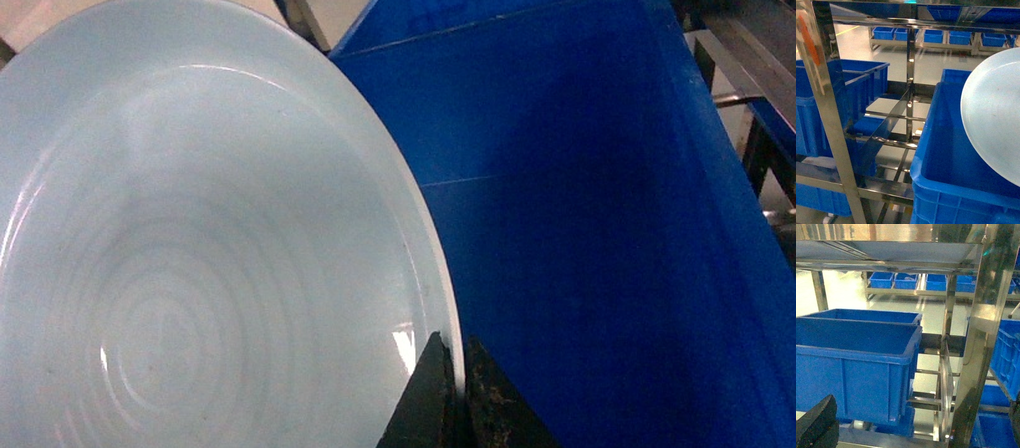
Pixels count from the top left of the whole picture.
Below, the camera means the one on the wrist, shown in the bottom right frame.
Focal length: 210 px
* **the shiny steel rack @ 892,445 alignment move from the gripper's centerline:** 36 mm left; 317 mm down
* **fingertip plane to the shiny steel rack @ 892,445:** 210 mm
